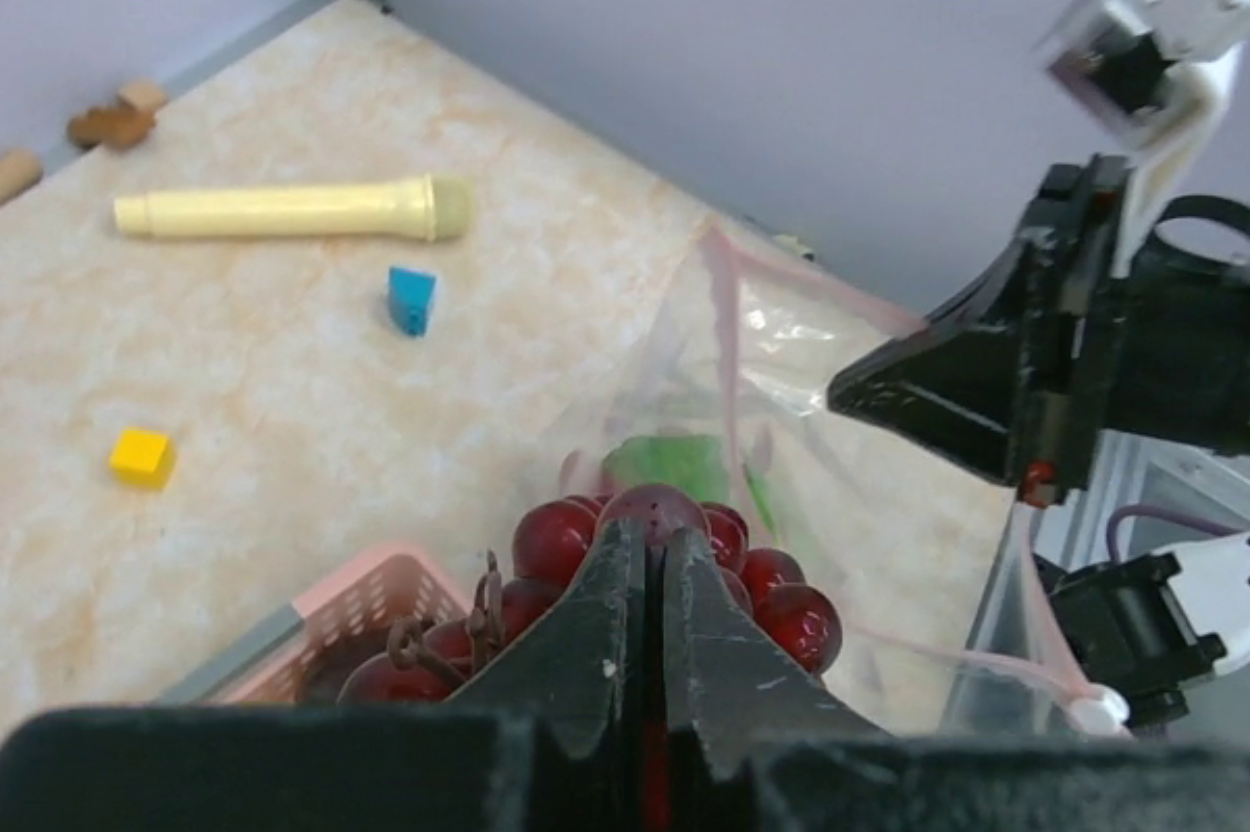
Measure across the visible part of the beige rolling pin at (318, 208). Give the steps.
True size: about 23.2 cm
Endpoints: (115, 208), (471, 208)
Apparent size = 471 - 115 = 356 px
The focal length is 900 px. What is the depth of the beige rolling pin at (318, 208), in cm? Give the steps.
Distance = focal length * true size / apparent size = 900 * 23.2 / 356 = 58.7 cm
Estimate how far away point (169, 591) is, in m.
0.49
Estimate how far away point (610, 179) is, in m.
0.75
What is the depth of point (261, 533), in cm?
52.5
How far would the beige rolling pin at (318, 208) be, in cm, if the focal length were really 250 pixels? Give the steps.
Distance = focal length * true size / apparent size = 250 * 23.2 / 356 = 16.3 cm
